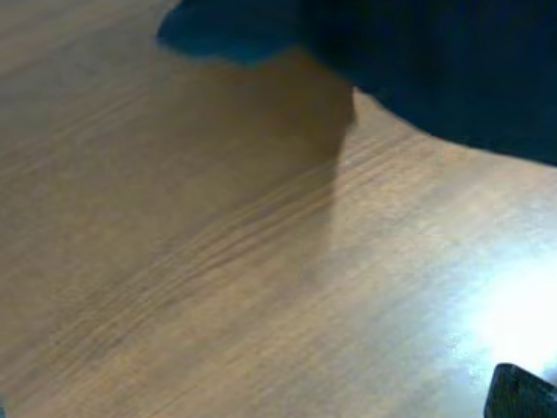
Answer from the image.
[INFO] viewer distance to the point at <158, 377>: 39.1 centimetres
[INFO] the point at <505, 258> depth estimate: 48.4 centimetres
[INFO] range to the point at <513, 389>: 8.9 centimetres
[INFO] camera range to the point at <548, 301>: 47.7 centimetres
[INFO] the point at <338, 246> distance from the point at <513, 389>: 36.8 centimetres
[INFO] line length the point at <548, 301> to the point at <158, 377>: 36.0 centimetres
